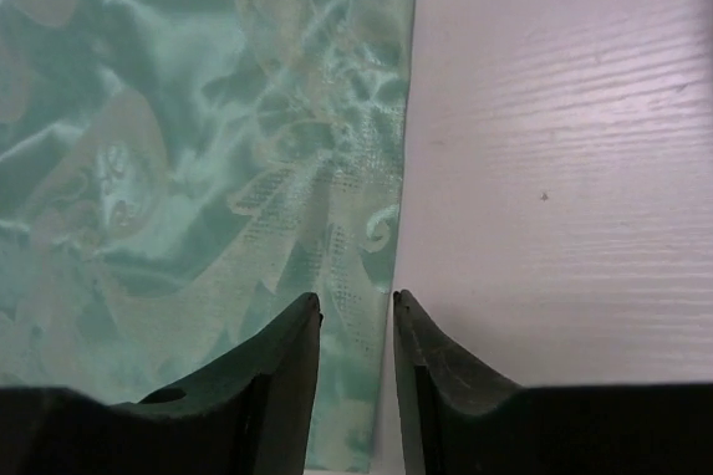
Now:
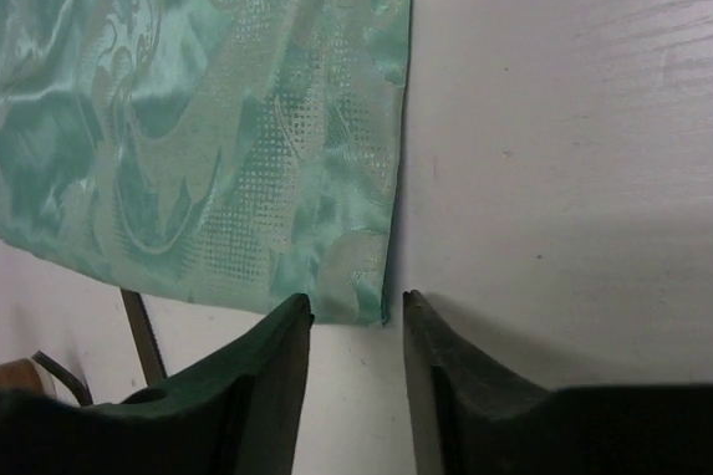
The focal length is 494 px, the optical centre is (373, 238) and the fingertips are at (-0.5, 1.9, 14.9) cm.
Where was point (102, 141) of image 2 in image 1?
[46, 280]
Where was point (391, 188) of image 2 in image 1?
[377, 367]
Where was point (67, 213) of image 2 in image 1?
out of view
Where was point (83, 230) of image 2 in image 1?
[25, 362]
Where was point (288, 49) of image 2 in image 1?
[297, 251]
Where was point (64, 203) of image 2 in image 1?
out of view
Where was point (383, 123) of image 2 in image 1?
[374, 318]
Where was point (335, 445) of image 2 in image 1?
out of view
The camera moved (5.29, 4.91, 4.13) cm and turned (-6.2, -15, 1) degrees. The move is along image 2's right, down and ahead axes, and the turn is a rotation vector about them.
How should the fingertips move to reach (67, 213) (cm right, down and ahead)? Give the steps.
In image 1: out of view, so can't triangulate
Estimated depth: about 31.2 cm
Right of the camera: about -19.6 cm
Down from the camera: about -1.6 cm
Offset = (right, down, depth) - fingertips = (-19.6, -1.6, 31.2) - (-0.5, 1.9, 14.9) = (-19.1, -3.5, 16.3) cm
Between the fingers? no
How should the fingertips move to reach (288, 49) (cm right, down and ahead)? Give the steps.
In image 1: (297, 251)
Lens distortion: small
Corrected for the turn = (297, 251) rotated by (6.2, 15, -1) degrees = (427, 197)
Disparity in y = 197 - 49 = 148 px
Pixels from centre = 197 - 238 = -41 px
Depth = (focal length * move down - pixels from centre * move ahead) / disparity = (494 * 4.91 - (-41) * 4.13) / 148 = (2425.54 - (-169.33)) / 148 = 2594.87 / 148 = 17.5 cm
Right of the camera = (x - centre x) * depth / focal length = (288 - 373) * 17.5 / 494 = -3.0 cm
Down from the camera = (y - centre y) * depth / focal length = (49 - 238) * 17.5 / 494 = -6.7 cm
Offset = (right, down, depth) - fingertips = (-3.0, -6.7, 17.5) - (-0.5, 1.9, 14.9) = (-2.5, -8.6, 2.6) cm
Between the fingers? no
